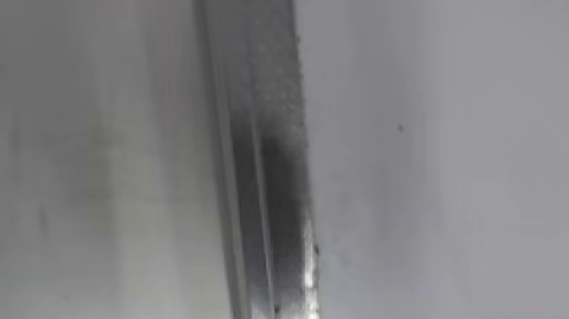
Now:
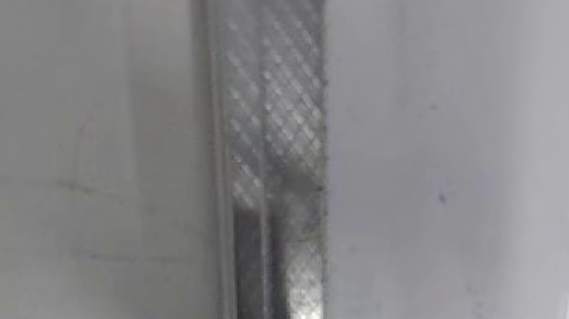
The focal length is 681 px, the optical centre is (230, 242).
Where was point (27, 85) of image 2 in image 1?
[88, 88]
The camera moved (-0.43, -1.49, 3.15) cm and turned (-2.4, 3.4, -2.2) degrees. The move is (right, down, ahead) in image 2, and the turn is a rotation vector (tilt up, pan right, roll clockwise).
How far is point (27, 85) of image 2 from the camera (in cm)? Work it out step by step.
In image 1: (88, 88)
Lens distortion: small
Corrected for the turn = (88, 88) rotated by (2.4, -3.4, 2.2) degrees = (50, 49)
Shift in y = 49 - 85 = -36 px
Pixels from centre = 49 - 242 = -193 px
Depth = (focal length * move down - pixels from centre * move ahead) / shift = (681 * (-1.49) - (-193) * 3.15) / (-36) = (-1014.69 - (-607.95)) / (-36) = -406.74 / (-36) = 11.3 cm
